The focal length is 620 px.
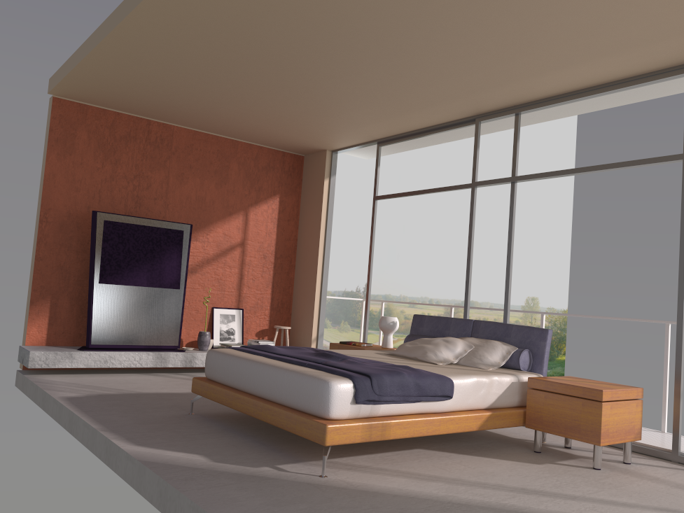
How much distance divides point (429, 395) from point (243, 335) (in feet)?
15.5

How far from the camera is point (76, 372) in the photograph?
7.10 m

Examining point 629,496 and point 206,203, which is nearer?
point 629,496

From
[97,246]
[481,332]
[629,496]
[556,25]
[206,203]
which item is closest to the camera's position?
[629,496]

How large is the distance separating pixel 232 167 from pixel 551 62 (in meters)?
4.74

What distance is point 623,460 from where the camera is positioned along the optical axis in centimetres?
461

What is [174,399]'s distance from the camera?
19.2ft

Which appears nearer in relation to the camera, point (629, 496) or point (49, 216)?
point (629, 496)

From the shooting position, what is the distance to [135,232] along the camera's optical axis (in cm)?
737

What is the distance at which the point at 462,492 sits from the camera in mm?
3588

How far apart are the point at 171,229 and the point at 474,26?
453 cm

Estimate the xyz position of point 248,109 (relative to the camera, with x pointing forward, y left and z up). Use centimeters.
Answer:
(718, 108, 170)

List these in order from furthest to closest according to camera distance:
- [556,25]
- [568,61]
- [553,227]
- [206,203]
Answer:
[553,227], [206,203], [568,61], [556,25]

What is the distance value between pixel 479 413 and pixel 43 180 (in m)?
5.52

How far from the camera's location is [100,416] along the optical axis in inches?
193

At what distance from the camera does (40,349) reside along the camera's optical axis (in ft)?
22.2

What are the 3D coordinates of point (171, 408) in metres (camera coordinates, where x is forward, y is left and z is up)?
(5.43, 1.49, -1.33)

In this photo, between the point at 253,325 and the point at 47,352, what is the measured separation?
9.29 feet

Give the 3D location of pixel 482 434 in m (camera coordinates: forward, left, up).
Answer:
(5.27, -1.19, -1.52)

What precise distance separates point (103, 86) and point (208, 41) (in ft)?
6.73

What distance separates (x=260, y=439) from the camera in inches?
178

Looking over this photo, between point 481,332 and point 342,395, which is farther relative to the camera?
point 481,332

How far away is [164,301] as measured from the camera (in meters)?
7.52
